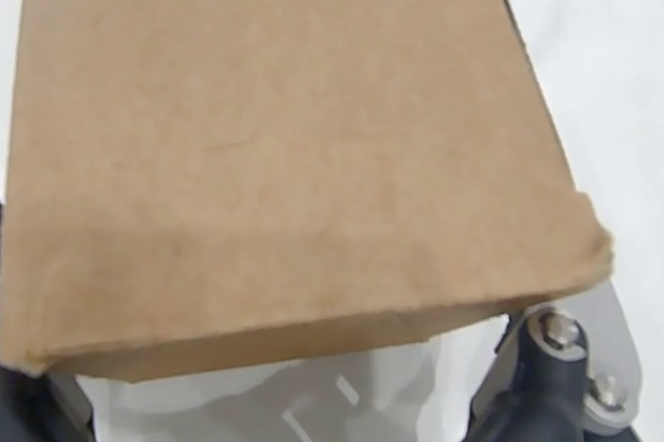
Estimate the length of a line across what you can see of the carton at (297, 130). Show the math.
Real span ~ 8.4 cm
Edge pixels: (10, 136), (553, 126)
Apparent span = sqrt((553 - 10)**2 + (136 - 126)**2) = 543 px
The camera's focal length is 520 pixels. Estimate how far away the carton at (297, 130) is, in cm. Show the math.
Depth = focal length * real span / apparent span = 520 * 8.4 / 543 = 8.0 cm
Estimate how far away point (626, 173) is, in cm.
16.9
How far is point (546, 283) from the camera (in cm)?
7.1
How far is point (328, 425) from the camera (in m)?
0.129
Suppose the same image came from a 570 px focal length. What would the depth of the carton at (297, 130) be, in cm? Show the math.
Depth = focal length * real span / apparent span = 570 * 8.4 / 543 = 8.8 cm
